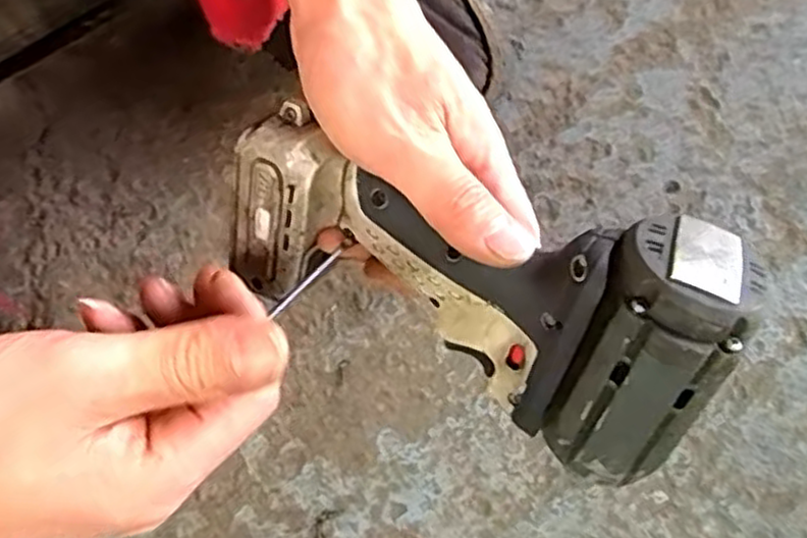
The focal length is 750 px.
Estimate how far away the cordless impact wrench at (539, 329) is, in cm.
31.0
